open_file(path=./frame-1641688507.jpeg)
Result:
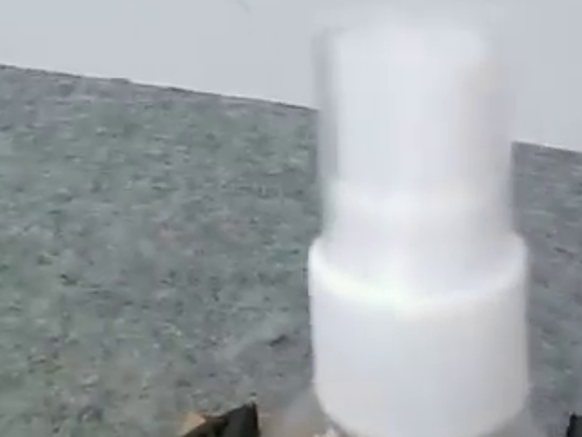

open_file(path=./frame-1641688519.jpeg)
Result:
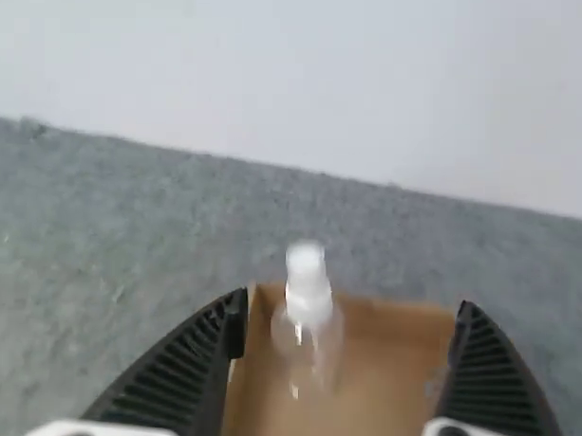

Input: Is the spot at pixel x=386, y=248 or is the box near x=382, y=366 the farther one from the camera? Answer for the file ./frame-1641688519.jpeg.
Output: The spot at pixel x=386, y=248.
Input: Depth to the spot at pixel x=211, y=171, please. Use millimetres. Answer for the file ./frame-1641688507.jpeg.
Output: About 300 millimetres.
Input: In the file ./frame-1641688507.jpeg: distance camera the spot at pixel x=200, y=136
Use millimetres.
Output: About 316 millimetres.
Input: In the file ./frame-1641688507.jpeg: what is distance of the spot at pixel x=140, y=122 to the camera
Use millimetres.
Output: About 325 millimetres.
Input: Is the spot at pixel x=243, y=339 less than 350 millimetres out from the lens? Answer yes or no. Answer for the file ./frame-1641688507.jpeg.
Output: Yes.
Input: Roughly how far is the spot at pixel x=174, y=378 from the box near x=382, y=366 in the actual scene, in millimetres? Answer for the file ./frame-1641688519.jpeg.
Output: About 246 millimetres.
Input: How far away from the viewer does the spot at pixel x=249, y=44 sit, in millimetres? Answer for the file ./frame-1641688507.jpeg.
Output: About 318 millimetres.
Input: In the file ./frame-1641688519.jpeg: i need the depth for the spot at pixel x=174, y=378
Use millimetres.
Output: About 87 millimetres.
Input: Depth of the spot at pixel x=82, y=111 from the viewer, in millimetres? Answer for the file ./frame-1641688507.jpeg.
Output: About 331 millimetres.
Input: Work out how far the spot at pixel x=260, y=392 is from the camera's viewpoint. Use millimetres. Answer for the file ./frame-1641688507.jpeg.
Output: About 223 millimetres.
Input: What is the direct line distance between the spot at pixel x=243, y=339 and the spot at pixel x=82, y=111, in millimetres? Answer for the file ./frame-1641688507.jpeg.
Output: About 138 millimetres.
